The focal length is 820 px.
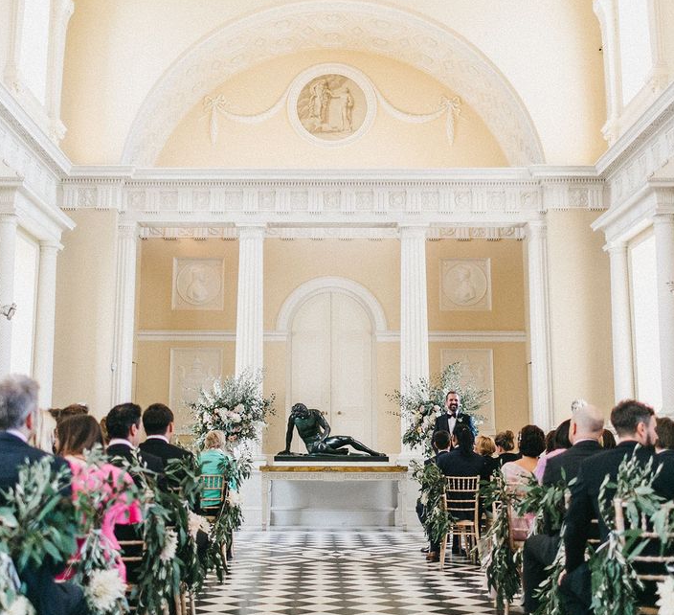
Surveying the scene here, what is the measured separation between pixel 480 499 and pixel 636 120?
7143mm

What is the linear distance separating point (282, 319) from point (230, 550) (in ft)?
32.4

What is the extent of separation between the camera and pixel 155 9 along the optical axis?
1611cm

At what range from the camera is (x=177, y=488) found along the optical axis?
5.60 m

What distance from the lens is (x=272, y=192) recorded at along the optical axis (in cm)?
1630

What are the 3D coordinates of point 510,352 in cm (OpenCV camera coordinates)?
(412, 105, 1947)

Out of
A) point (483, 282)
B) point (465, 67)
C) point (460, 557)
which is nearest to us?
point (460, 557)

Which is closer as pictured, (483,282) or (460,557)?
(460,557)

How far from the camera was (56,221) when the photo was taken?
550 inches

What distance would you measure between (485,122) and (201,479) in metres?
12.5

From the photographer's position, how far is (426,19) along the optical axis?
1613 centimetres

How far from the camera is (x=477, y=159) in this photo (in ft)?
57.5

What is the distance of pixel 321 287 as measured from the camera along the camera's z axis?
1953 cm

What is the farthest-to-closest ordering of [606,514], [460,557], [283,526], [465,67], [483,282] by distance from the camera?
1. [483,282]
2. [465,67]
3. [283,526]
4. [460,557]
5. [606,514]

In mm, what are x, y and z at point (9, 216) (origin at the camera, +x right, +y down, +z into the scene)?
(-4799, -1338, 11965)

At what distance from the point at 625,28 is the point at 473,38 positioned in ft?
9.41

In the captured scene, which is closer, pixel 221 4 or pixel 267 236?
pixel 221 4

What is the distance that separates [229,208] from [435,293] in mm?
5859

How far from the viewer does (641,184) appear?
41.7 feet

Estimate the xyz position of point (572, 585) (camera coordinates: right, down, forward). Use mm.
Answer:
(1205, 1426, 4226)

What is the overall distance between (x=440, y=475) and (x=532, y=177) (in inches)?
327

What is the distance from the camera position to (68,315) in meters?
15.3
